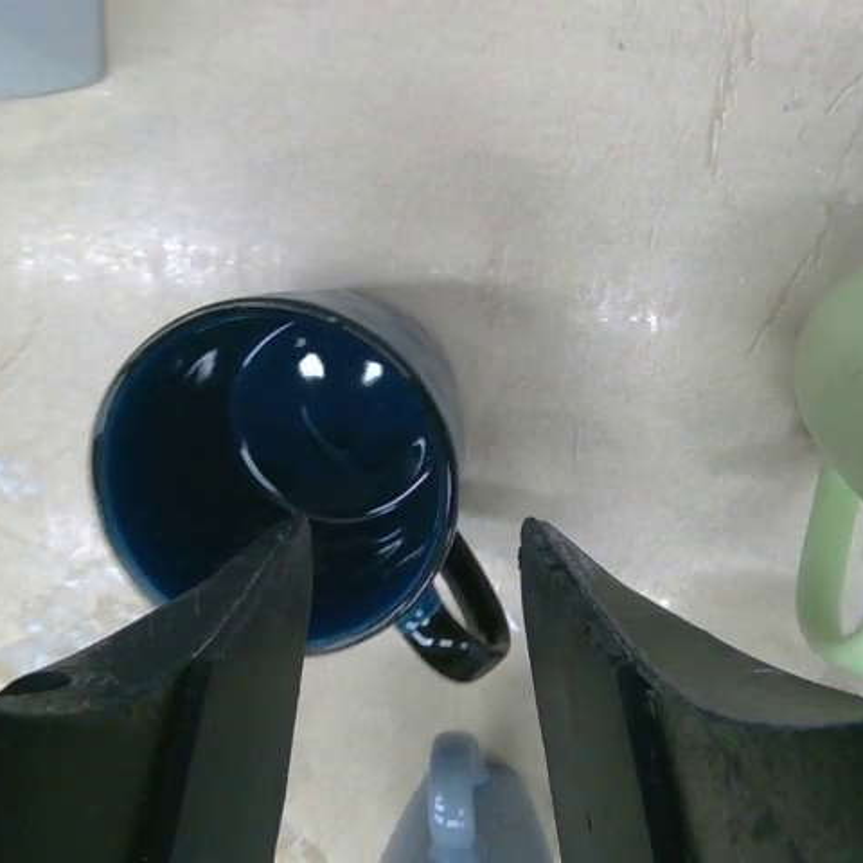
(1) Which image direction, right or left, takes a centred tool toward the dark blue mug?
A. left
B. right
Solution: A.
(2) Where would you grab the dark blue mug, its right or left side, to pull it out toward the nearest side edge of the image?
A. left
B. right
Solution: A.
